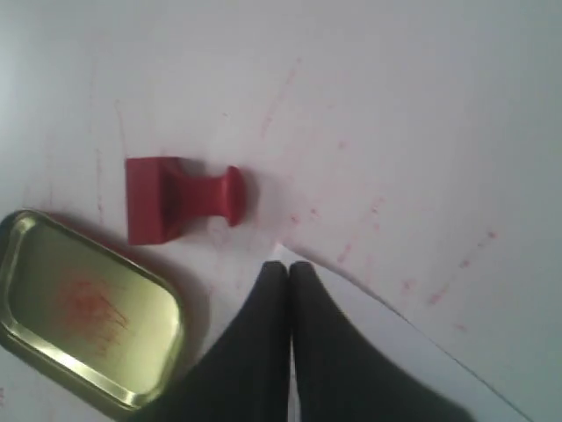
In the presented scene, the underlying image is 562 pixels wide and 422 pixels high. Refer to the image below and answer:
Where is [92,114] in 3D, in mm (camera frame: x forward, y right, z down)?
(224, -96, -39)

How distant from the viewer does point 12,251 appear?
0.795ft

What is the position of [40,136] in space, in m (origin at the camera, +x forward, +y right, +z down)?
(0.236, -0.129, -0.029)

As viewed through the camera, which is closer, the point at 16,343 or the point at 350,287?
the point at 350,287

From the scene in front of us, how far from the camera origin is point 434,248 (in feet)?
0.57

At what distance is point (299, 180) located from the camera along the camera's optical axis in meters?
0.19

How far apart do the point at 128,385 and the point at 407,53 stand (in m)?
0.21

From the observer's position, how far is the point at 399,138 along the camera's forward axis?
0.575ft

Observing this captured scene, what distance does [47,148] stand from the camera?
0.23 metres

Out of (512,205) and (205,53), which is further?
(205,53)

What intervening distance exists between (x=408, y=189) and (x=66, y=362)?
0.20 m

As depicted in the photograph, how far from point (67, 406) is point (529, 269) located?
0.777ft

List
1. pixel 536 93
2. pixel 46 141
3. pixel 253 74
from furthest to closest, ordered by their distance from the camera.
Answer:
1. pixel 46 141
2. pixel 253 74
3. pixel 536 93

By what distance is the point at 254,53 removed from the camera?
0.19 metres

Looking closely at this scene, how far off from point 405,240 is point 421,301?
0.03 meters

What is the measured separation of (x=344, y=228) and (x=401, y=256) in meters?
0.03

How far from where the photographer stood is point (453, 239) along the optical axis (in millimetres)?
171

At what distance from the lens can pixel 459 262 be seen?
0.560 feet

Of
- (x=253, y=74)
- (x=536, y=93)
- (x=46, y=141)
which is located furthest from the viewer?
(x=46, y=141)

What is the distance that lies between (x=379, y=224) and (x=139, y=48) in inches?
5.61

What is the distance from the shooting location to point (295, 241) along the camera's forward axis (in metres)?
0.19

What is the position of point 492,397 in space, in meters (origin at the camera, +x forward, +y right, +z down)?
(0.170, 0.083, 0.080)
